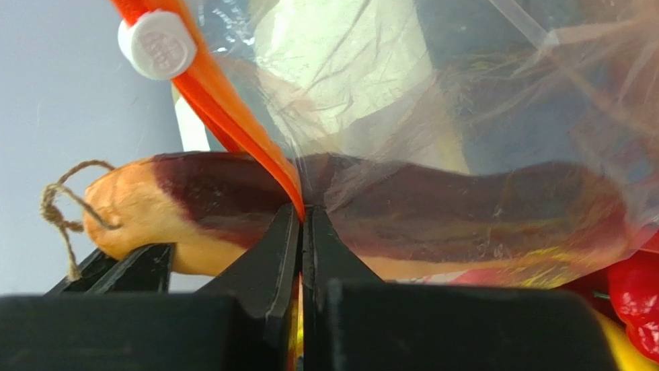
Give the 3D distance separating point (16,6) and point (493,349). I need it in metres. 0.849 m
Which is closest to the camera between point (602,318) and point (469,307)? point (469,307)
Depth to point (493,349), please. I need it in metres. 0.032 m
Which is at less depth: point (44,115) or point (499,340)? point (499,340)
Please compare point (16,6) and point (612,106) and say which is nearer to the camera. point (612,106)
